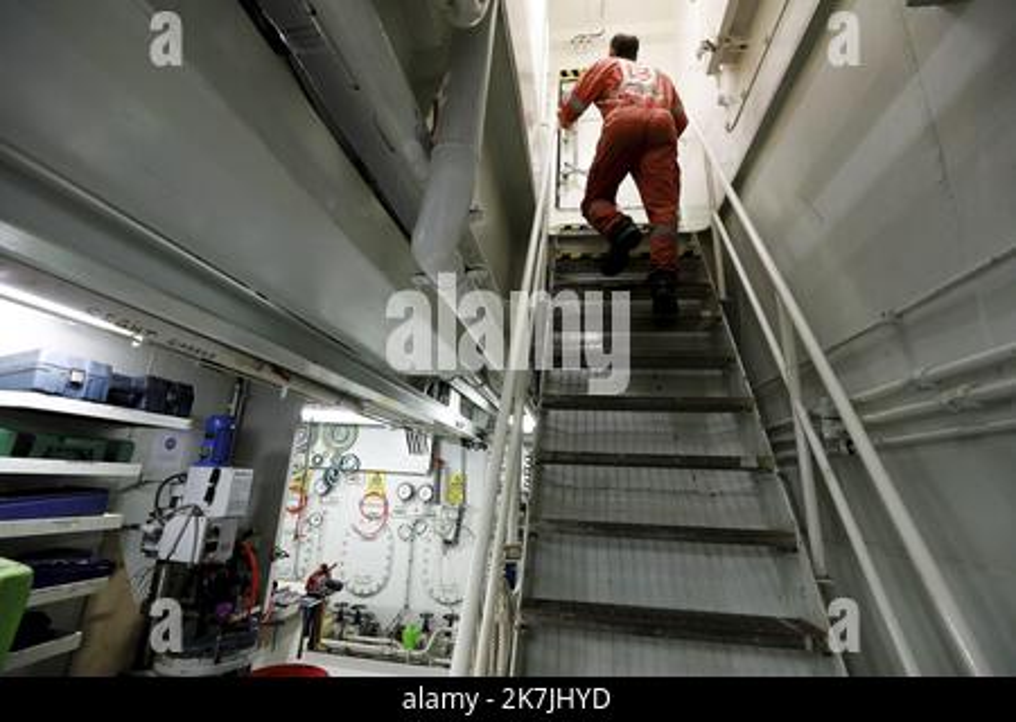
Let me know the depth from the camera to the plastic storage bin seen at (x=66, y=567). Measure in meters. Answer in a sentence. The range from the camera to the plastic storage bin seen at (x=66, y=567) is 2.53 m.
